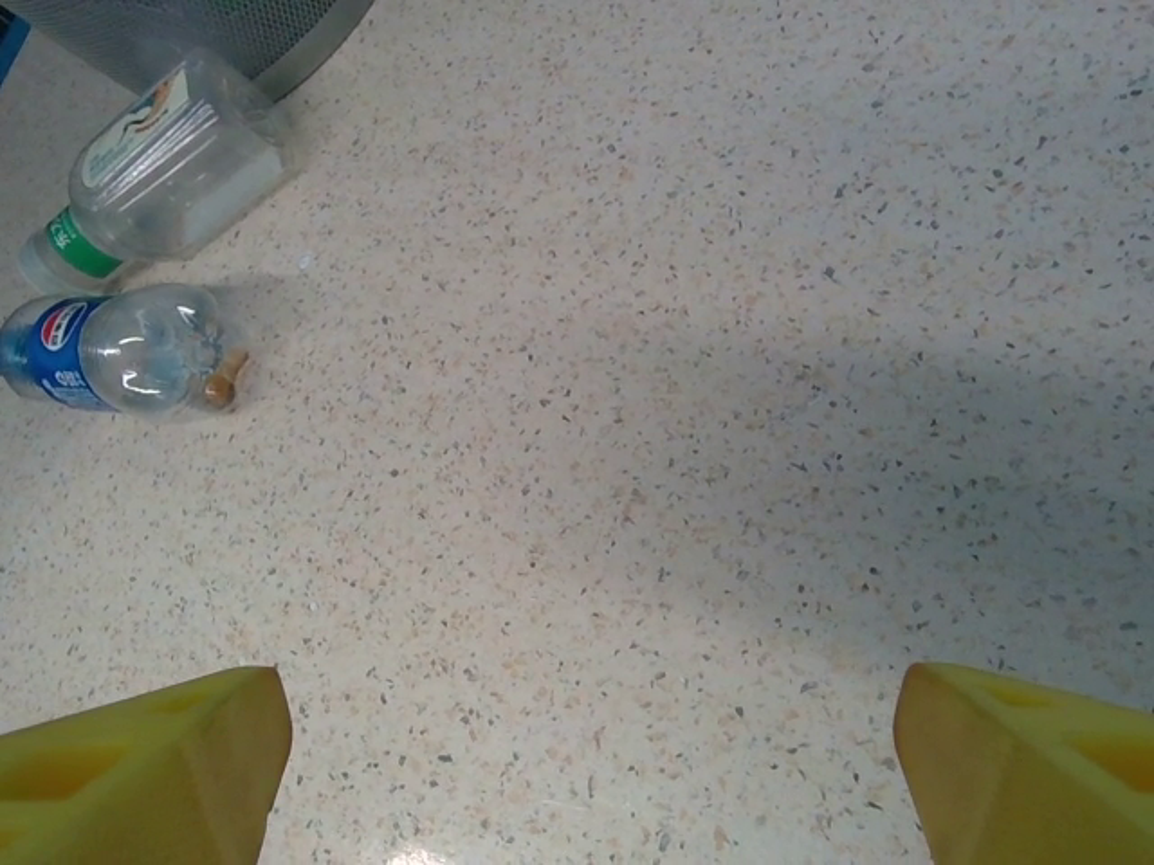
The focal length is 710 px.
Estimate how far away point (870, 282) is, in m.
0.230
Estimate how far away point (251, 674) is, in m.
0.085
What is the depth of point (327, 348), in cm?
32.6
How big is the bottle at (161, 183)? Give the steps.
True size ≈ 16.4 cm
Opposite edges: (41, 289), (262, 95)
Size in pixels = √((262 − 41)² + (289 − 95)²) = 294 px
